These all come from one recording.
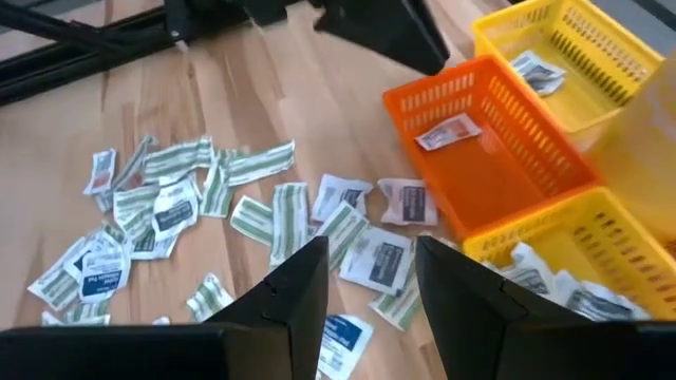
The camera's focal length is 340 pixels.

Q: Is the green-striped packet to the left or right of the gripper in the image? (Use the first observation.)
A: Left.
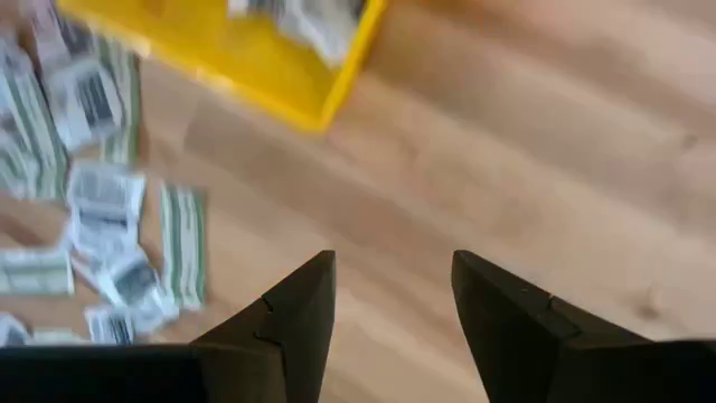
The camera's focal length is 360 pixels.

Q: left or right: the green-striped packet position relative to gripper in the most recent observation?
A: Left.
